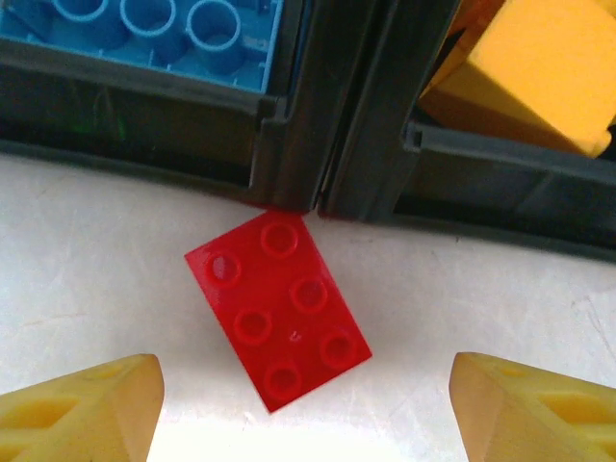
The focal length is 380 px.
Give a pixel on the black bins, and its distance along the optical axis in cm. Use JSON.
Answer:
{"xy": [144, 120], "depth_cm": 7.6}

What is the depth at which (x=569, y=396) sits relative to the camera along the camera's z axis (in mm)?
70

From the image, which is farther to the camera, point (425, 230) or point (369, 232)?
point (369, 232)

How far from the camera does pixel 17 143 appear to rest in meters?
0.08

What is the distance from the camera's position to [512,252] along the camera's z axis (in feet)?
0.41

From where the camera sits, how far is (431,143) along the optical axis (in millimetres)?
74

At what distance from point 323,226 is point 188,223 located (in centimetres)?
4.2

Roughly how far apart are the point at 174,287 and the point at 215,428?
0.04 m

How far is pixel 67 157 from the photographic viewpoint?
0.08 meters

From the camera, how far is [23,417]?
2.68 inches

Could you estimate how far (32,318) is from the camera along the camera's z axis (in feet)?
0.36

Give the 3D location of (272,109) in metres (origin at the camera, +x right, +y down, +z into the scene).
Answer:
(-0.005, -0.023, 0.070)

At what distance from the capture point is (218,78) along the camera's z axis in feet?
0.35

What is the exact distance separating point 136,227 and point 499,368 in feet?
0.34

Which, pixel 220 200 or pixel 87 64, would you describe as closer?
pixel 87 64

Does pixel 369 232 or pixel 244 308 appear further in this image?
pixel 369 232

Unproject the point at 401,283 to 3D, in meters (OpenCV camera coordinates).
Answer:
(0.032, 0.016, 0.121)

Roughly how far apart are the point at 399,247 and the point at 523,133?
4.7 centimetres

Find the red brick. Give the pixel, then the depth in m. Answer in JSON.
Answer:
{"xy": [279, 322], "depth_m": 0.098}
